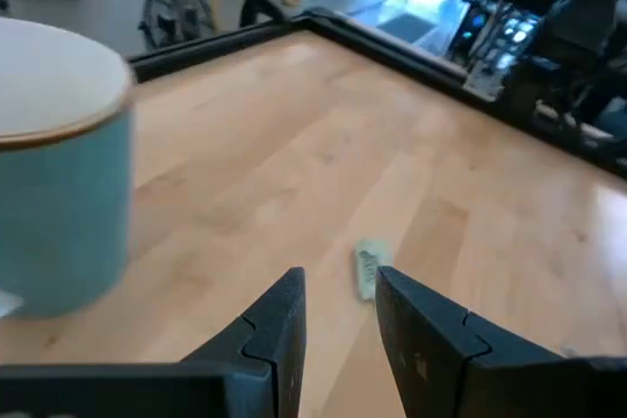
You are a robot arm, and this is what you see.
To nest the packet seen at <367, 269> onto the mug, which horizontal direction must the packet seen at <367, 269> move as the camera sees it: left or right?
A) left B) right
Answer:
A
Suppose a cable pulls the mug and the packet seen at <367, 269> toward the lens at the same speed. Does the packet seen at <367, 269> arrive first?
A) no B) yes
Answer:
A
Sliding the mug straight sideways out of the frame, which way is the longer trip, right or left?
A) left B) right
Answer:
B
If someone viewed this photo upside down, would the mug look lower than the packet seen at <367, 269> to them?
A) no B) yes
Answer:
B
